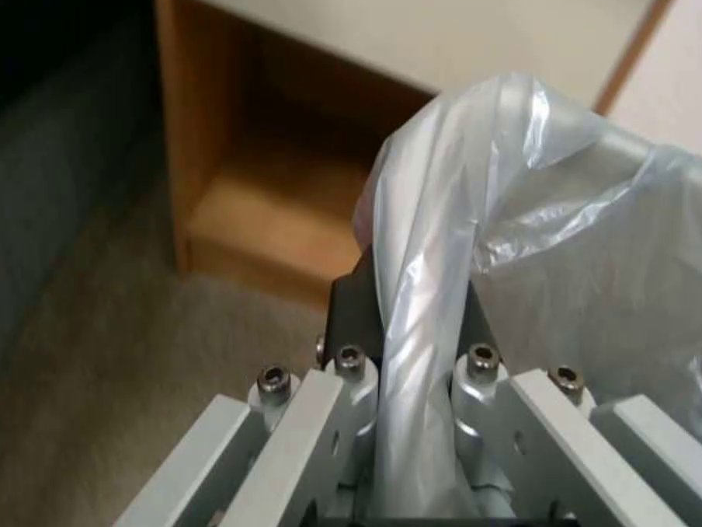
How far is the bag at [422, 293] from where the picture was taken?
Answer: approx. 4.0 inches
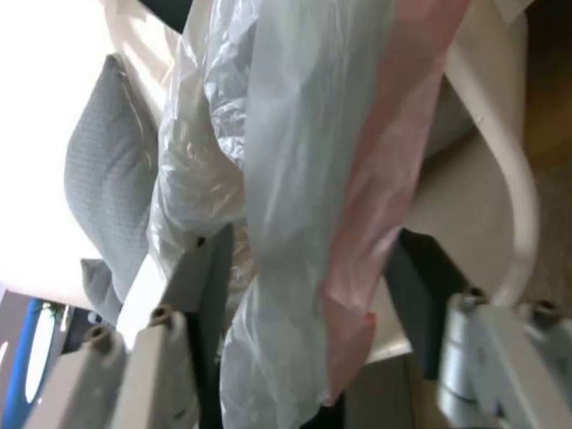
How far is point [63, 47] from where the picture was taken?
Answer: approx. 29.5 inches
